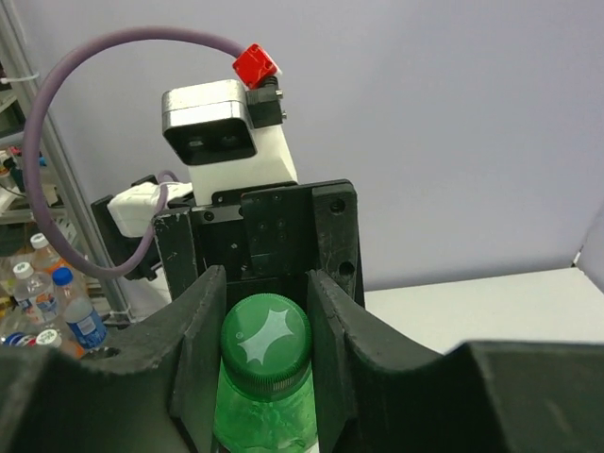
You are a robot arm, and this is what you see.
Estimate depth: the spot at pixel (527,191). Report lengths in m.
Approx. 0.841 m.
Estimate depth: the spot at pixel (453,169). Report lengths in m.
Approx. 0.790 m.
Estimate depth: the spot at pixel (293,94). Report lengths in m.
Approx. 0.665 m.
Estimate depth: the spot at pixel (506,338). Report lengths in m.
Approx. 0.828 m.
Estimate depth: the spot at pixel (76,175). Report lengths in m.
Approx. 0.689 m.
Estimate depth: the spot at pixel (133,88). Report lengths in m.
Approx. 0.624 m.
